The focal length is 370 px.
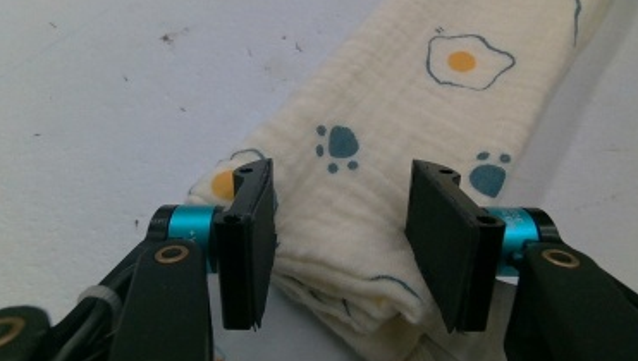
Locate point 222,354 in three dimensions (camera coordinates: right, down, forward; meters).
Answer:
(-0.026, 0.046, 0.099)

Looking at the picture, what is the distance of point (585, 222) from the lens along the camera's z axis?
0.391 feet

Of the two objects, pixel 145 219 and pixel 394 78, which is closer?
pixel 145 219

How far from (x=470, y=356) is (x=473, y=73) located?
3.97 inches

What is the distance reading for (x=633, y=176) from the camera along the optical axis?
5.03 inches

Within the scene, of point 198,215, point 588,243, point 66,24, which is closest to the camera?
point 198,215

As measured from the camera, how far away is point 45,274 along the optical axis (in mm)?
109

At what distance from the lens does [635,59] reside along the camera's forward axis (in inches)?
6.13

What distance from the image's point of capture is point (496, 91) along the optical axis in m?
0.133

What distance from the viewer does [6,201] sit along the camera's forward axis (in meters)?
0.121

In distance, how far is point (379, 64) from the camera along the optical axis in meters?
0.142

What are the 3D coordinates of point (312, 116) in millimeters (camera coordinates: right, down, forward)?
(-2, -21, 122)

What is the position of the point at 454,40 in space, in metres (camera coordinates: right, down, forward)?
(0.056, -0.058, 0.155)

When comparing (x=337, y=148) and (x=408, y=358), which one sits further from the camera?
(x=337, y=148)

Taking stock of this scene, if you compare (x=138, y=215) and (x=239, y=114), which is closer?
(x=138, y=215)

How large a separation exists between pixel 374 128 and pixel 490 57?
62 millimetres

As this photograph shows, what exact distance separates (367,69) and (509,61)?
0.056m

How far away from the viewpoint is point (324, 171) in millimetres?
111

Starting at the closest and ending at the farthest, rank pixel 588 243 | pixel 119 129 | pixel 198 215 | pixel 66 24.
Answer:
pixel 198 215, pixel 588 243, pixel 119 129, pixel 66 24

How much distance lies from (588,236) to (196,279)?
0.383 ft

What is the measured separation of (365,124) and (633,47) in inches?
5.02

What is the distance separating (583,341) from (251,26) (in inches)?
6.32

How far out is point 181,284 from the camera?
6.1cm
